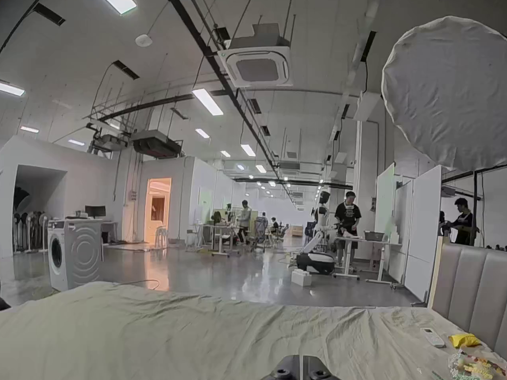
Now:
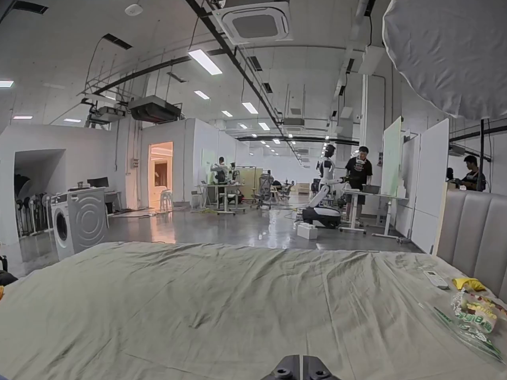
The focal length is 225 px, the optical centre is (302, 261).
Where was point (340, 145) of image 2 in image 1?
[334, 189]
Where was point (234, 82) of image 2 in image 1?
[234, 124]
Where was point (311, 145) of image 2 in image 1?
[305, 188]
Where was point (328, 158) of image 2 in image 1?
[322, 205]
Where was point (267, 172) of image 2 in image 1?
[262, 215]
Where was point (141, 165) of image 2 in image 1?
[139, 198]
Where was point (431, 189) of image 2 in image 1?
[424, 235]
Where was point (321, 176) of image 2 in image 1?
[316, 222]
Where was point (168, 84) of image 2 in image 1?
[171, 120]
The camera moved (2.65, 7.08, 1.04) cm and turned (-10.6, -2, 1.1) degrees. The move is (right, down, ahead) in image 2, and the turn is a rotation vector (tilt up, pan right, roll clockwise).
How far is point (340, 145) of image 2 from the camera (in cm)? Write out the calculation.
Same point in image 1: (334, 189)
Lens distortion: too large to triangulate
Depth ≈ 654.1 cm
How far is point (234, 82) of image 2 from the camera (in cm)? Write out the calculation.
Same point in image 1: (234, 124)
Lens distortion: too large to triangulate
Depth ≈ 525.2 cm
